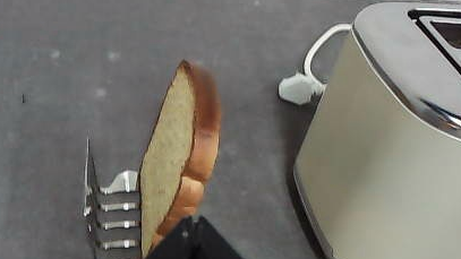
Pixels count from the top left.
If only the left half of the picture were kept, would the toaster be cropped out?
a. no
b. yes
b. yes

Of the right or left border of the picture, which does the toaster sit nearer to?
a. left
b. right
b. right

